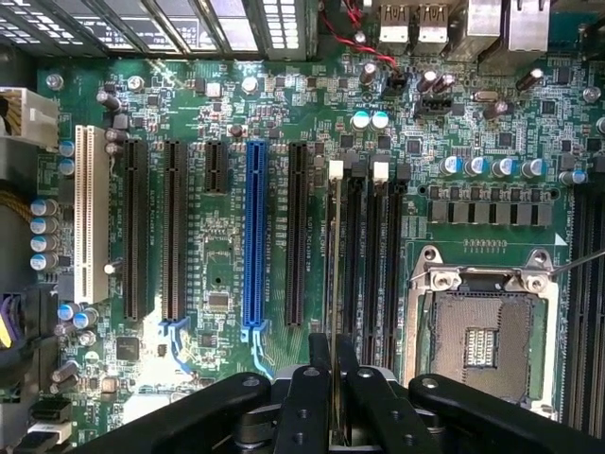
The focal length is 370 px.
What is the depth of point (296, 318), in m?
0.184
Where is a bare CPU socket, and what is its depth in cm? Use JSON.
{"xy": [481, 330], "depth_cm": 18.8}
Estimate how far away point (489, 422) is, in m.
0.084
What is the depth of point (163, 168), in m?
0.190
